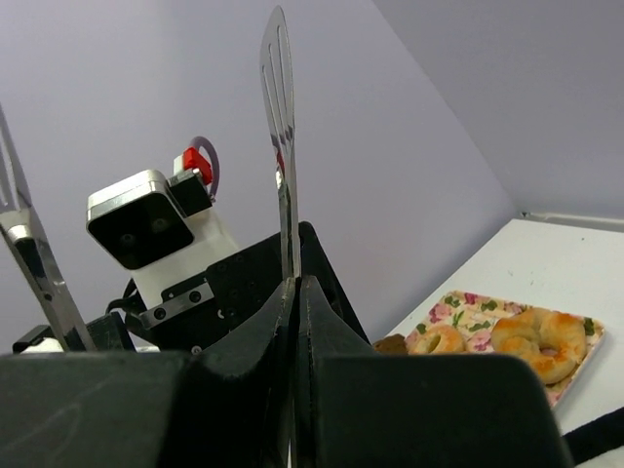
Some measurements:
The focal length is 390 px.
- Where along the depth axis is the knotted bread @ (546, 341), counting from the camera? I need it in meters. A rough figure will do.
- 0.48 m.
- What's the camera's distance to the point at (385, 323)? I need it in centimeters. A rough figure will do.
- 81 cm.
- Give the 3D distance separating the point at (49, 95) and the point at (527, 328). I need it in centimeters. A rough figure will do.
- 79 cm.
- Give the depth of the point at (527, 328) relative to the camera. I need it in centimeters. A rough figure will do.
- 49 cm.
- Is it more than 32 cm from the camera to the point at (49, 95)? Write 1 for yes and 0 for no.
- 1
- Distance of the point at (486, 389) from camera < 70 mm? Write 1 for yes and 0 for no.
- 1
